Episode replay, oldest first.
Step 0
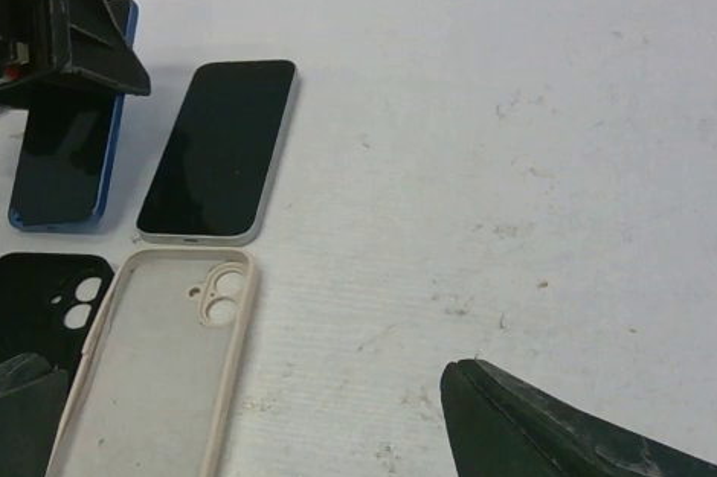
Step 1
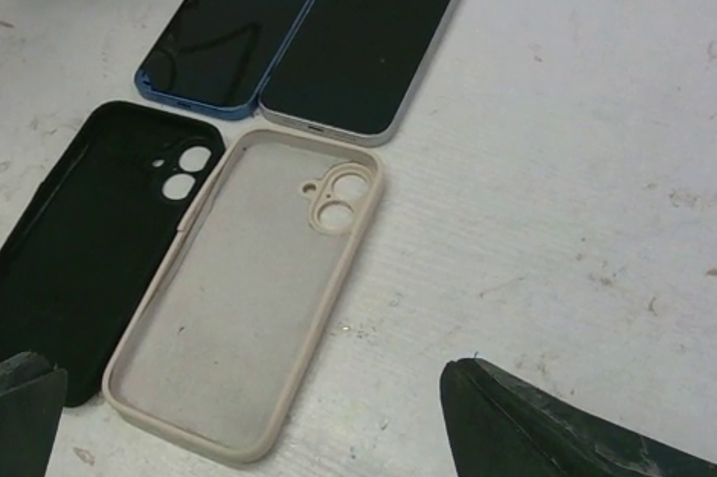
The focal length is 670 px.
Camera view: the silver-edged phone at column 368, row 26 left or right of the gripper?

right

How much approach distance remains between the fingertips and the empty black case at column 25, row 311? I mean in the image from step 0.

5.4in

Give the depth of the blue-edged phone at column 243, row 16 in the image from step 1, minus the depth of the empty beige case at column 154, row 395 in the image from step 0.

2.0in

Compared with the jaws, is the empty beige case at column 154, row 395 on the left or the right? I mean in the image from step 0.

left

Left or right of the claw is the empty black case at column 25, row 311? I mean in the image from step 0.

left

